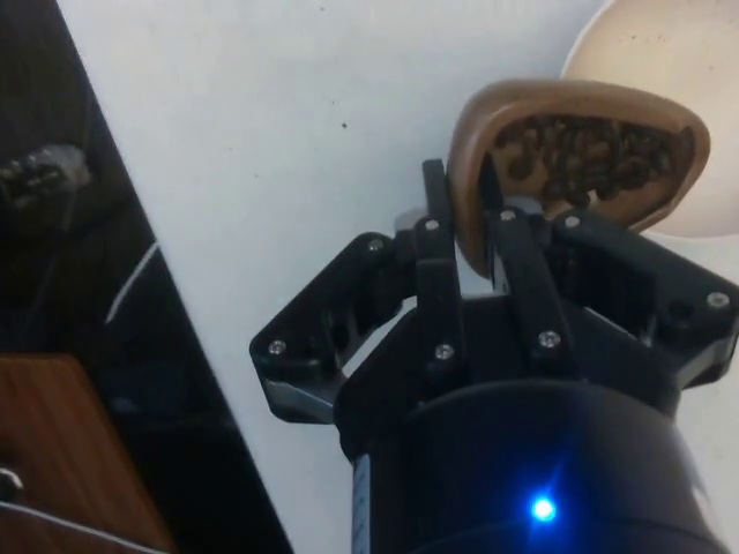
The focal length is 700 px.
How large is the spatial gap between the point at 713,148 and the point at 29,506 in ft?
2.639

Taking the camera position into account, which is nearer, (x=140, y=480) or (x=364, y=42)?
(x=364, y=42)

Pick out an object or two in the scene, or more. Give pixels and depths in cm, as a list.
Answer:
- bowl (670,52): 32.2 cm

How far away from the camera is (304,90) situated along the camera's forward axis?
1.313 ft

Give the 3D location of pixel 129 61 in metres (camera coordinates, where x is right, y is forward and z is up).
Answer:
(-0.148, 0.432, 0.139)

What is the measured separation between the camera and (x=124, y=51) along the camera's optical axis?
430 millimetres

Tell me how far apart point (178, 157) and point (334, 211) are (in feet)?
0.362

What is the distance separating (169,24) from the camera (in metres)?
0.410

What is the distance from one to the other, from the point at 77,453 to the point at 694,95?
66.3 centimetres

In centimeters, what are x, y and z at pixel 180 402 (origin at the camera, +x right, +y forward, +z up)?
(-17.3, 63.5, -10.2)

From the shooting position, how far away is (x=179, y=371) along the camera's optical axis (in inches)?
24.34

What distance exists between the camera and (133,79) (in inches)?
17.21

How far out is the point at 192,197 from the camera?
1.537 ft

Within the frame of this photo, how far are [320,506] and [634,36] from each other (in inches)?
17.01

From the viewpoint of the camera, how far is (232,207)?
46.1 cm

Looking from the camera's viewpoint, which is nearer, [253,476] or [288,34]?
[288,34]

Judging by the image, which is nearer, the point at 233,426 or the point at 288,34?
the point at 288,34

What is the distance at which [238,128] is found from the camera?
42.9 centimetres
